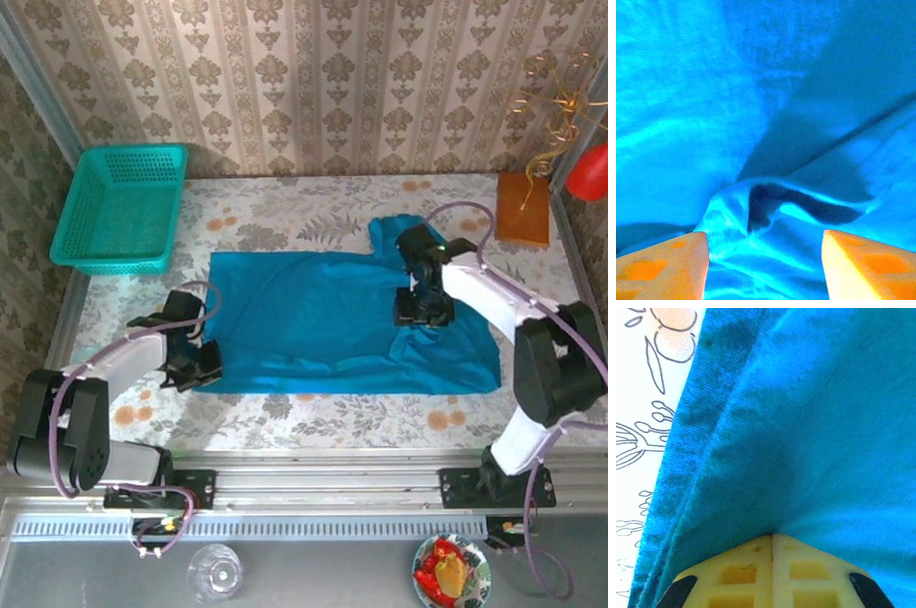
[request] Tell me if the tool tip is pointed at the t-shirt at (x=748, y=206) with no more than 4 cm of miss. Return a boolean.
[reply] true
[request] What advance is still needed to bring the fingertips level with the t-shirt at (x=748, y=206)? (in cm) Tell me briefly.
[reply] Roughly 4.1 cm.
